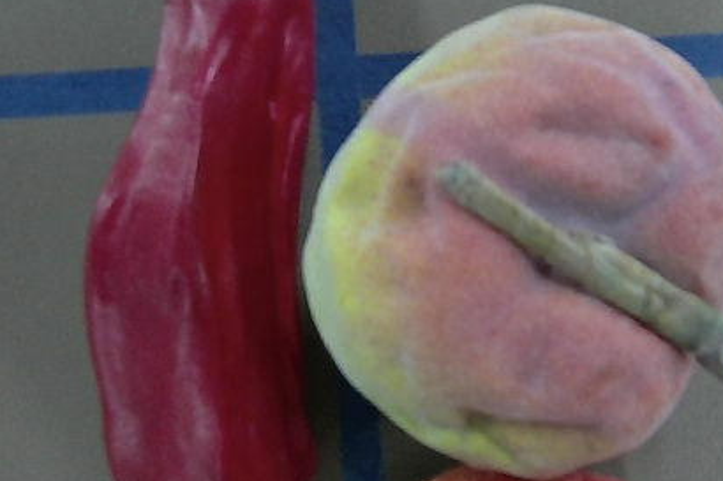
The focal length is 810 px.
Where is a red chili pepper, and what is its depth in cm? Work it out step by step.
Position in the image: (191, 279)
Opposite edges: (92, 220), (296, 219)
Apparent span = sqrt((296 - 92)^2 + (220 - 219)^2) = 204 px
Real span ≈ 4.0 cm
Distance from the camera = focal length * real span / apparent span = 810 * 4.0 / 204 = 15.9 cm
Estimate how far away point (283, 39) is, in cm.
16.8
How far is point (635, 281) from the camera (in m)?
0.12
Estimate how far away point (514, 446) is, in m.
0.13
